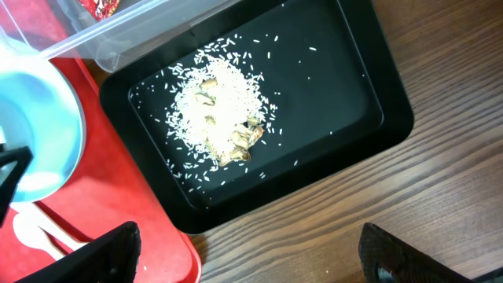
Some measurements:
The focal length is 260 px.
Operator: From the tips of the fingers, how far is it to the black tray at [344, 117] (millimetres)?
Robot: approx. 223 millimetres
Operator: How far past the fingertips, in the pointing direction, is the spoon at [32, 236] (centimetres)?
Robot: approx. 16.6 centimetres
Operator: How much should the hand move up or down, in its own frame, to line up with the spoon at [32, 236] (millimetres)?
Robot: down by 170 millimetres
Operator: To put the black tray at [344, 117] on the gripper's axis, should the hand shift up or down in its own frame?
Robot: down
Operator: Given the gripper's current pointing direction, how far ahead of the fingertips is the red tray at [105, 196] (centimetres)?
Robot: approx. 17.9 centimetres
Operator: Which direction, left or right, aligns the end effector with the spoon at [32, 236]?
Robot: left
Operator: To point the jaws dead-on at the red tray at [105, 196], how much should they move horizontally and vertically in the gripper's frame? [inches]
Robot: left by 6.9 inches / down by 4.7 inches
